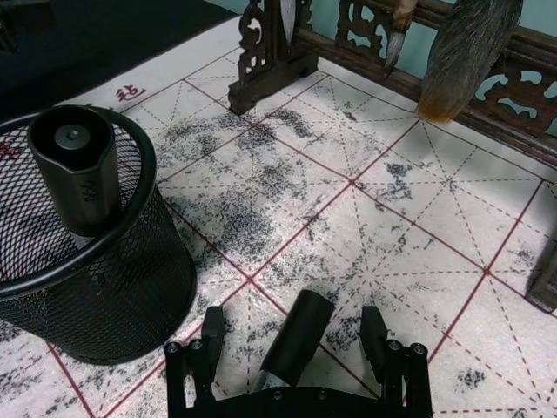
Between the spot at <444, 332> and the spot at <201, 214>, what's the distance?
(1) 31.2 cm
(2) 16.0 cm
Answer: (2) 16.0 cm
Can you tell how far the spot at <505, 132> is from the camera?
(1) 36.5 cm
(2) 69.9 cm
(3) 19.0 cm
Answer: (3) 19.0 cm
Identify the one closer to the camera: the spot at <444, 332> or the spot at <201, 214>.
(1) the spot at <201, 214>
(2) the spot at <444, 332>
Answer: (2) the spot at <444, 332>
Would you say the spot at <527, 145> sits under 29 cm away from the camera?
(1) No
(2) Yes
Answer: (2) Yes
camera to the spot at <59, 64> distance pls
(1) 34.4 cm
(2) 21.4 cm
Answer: (1) 34.4 cm
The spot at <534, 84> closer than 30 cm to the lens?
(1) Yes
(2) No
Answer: (1) Yes
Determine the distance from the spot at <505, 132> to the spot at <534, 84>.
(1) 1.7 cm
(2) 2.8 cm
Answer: (2) 2.8 cm
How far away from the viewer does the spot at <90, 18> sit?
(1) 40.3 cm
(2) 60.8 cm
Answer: (1) 40.3 cm
